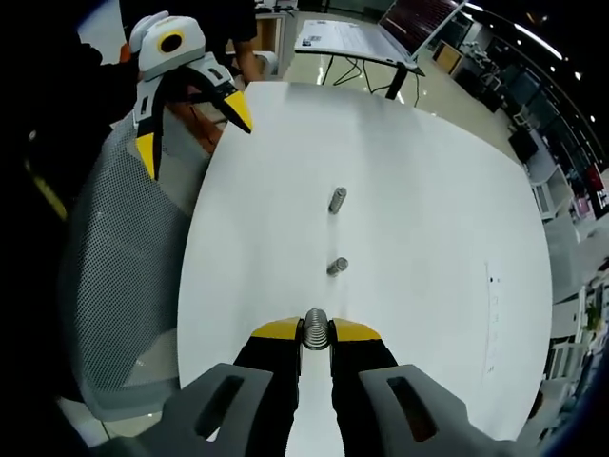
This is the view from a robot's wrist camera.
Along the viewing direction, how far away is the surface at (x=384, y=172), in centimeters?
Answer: It's roughly 34.4 cm from the lens.
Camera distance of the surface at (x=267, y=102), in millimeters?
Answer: Around 380 mm.
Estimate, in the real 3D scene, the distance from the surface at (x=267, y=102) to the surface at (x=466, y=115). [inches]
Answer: Estimated: 128.2 in.
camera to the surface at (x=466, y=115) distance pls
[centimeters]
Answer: Depth: 197.5 cm.
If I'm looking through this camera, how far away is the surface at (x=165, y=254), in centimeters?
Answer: About 24.7 cm from the camera.
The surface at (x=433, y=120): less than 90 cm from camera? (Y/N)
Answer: Y.
